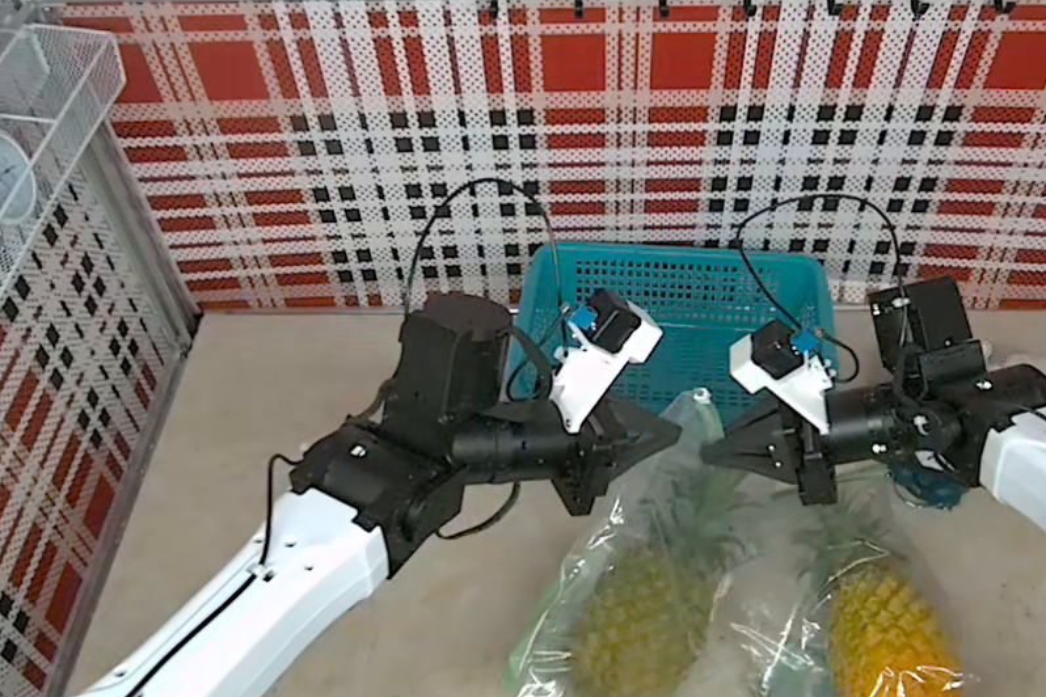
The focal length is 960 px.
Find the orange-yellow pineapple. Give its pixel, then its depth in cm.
(899, 657), 82.6 cm
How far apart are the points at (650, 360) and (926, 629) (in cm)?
39.7
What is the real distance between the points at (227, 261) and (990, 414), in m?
0.96
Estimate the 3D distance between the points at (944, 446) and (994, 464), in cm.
3.6
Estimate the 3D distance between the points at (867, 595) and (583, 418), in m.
0.38
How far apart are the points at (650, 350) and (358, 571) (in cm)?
24.0
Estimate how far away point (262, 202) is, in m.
1.15
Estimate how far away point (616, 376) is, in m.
0.64
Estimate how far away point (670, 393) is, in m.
0.71
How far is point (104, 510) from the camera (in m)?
1.10
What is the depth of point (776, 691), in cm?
88.5
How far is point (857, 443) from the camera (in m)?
0.72
